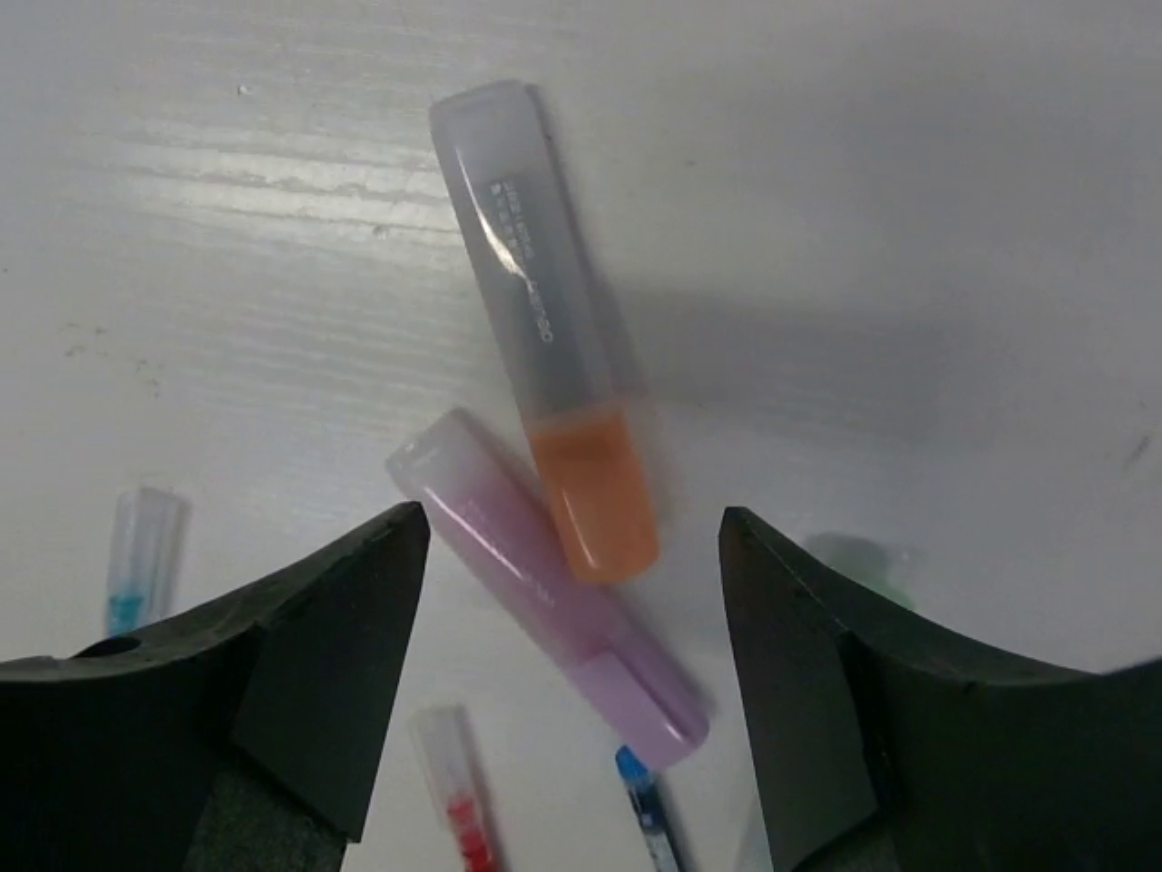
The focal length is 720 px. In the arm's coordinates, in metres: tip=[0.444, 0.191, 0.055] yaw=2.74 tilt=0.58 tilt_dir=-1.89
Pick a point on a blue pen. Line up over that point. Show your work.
Blue pen: pixel (640, 780)
Going straight down, the gripper lands at: (578, 484)
Error right in the picture ≈ 0.017 m
Error up in the picture ≈ -0.098 m
Picture right, in the arm's axes = (cos(yaw), sin(yaw)) = (cos(2.74), sin(2.74)) = (-0.920, 0.391)
Picture up, in the arm's axes = (-sin(yaw), cos(yaw)) = (-0.391, -0.920)
Move = error right · picture right + error up · picture up = 0.017 · (-0.920, 0.391) + (-0.098) · (-0.391, -0.920) = (0.023, 0.097) m
New position = tip + move = (0.444, 0.191) + (0.023, 0.097) = (0.467, 0.288) m
Distance to move = √(0.023² + 0.097²) = 0.100 m
Lined up before moving (within 0.02 m)? 0.100 ≥ 0.02, so no
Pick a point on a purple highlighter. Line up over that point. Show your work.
Purple highlighter: pixel (482, 509)
Going straight down, the gripper lands at: (578, 484)
Error right in the picture ≈ -0.026 m
Error up in the picture ≈ -0.012 m
Picture right, in the arm's axes = (cos(yaw), sin(yaw)) = (cos(2.74), sin(2.74)) = (-0.920, 0.391)
Picture up, in the arm's axes = (-sin(yaw), cos(yaw)) = (-0.391, -0.920)
Move = error right · picture right + error up · picture up = -0.026 · (-0.920, 0.391) + (-0.012) · (-0.391, -0.920) = (0.029, 0.001) m
New position = tip + move = (0.444, 0.191) + (0.029, 0.001) = (0.473, 0.192) m
Distance to move = √(0.029² + 0.001²) = 0.029 m
Lined up before moving (within 0.02 m)? 0.029 ≥ 0.02, so no
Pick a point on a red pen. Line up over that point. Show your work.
Red pen: pixel (438, 727)
Going straight down, the gripper lands at: (578, 484)
Error right in the picture ≈ -0.044 m
Error up in the picture ≈ -0.085 m
Picture right, in the arm's axes = (cos(yaw), sin(yaw)) = (cos(2.74), sin(2.74)) = (-0.920, 0.391)
Picture up, in the arm's axes = (-sin(yaw), cos(yaw)) = (-0.391, -0.920)
Move = error right · picture right + error up · picture up = -0.044 · (-0.920, 0.391) + (-0.085) · (-0.391, -0.920) = (0.074, 0.061) m
New position = tip + move = (0.444, 0.191) + (0.074, 0.061) = (0.518, 0.252) m
Distance to move = √(0.074² + 0.061²) = 0.096 m
Lined up before moving (within 0.02 m)? 0.096 ≥ 0.02, so no
